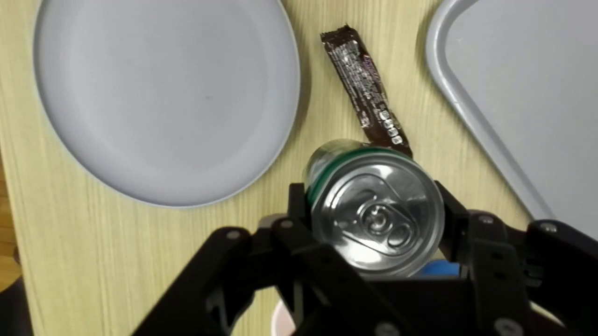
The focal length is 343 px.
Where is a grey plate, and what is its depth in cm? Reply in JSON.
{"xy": [163, 93], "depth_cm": 34.6}
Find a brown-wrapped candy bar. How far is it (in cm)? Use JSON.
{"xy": [366, 88], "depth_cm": 30.2}
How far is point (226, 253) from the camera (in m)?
0.106
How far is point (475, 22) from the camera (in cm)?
31.0
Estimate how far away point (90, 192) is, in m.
0.371
